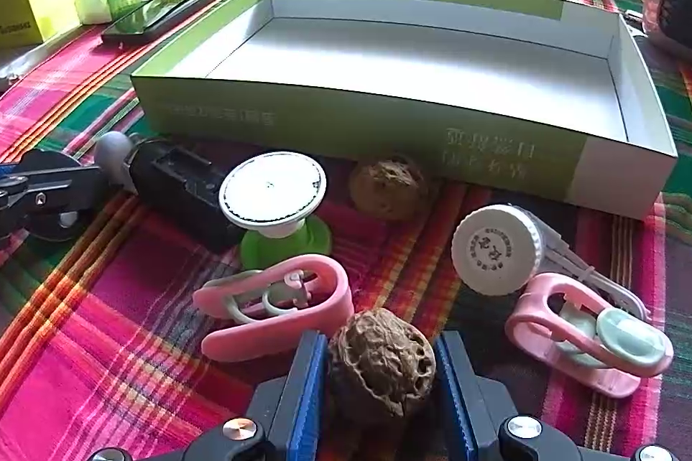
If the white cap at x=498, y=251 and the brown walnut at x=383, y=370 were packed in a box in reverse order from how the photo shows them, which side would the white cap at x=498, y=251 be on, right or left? left
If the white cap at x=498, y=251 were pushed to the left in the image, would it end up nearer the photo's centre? yes
